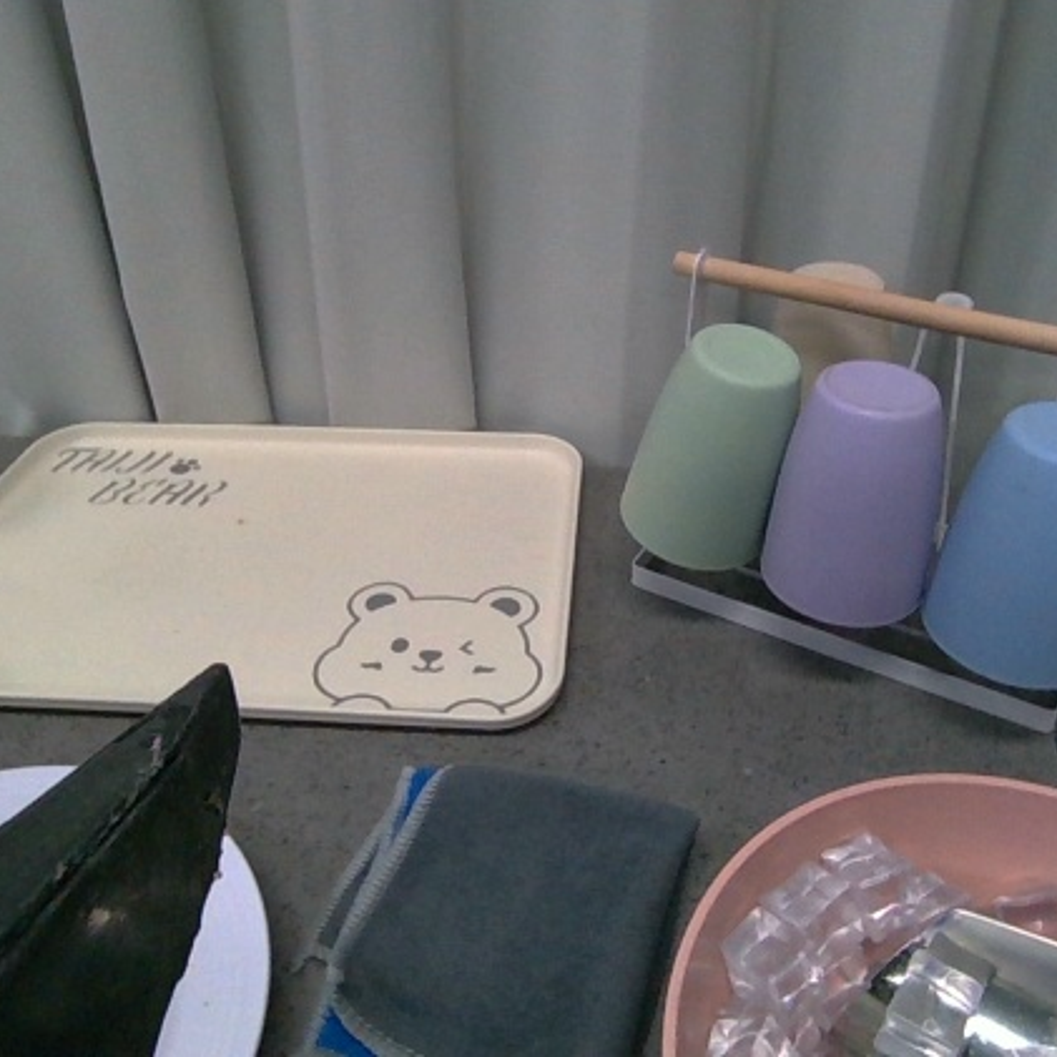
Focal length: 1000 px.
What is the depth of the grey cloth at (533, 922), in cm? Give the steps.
True span ≈ 12.9 cm
Edges: (336, 902), (668, 936)
Span in the image = √((668 - 336)² + (936 - 902)²) = 334 px
Distance = focal length × true span / span in the image = 1000 × 12.9 / 334 = 38.6 cm
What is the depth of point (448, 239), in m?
0.624
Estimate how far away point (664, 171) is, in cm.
58.2
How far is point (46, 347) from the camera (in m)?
0.690
